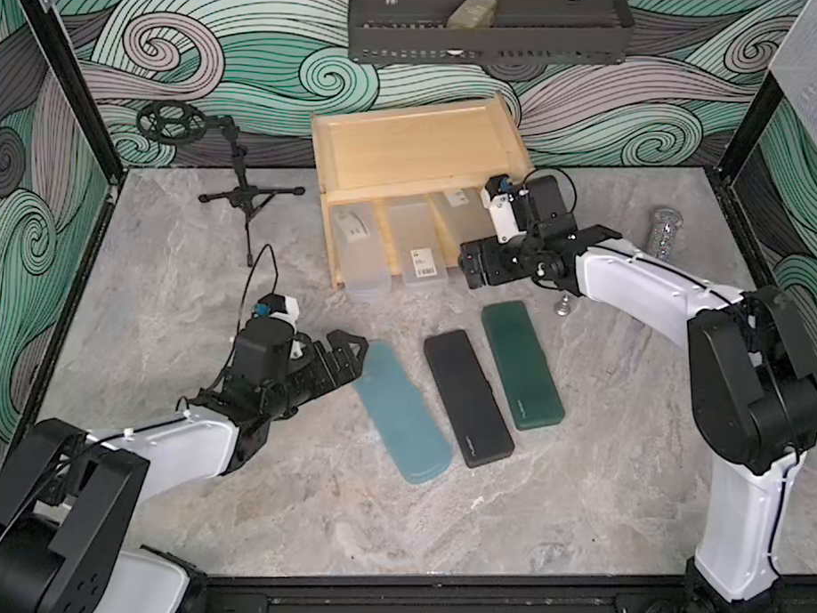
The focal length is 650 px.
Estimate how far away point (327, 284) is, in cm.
105.8
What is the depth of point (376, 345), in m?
0.995
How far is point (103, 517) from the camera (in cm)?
44.3
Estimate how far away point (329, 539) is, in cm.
81.8
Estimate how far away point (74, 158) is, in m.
1.155
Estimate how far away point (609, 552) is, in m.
0.807
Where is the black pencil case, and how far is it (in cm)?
(483, 432), 89.1 cm
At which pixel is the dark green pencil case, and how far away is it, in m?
(531, 386), 0.947 m
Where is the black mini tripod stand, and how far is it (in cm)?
(166, 121), 95.0 cm
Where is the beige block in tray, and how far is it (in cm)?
(475, 11), 92.8 cm
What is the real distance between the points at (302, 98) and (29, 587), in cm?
87.9
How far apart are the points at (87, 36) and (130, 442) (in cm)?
78.5
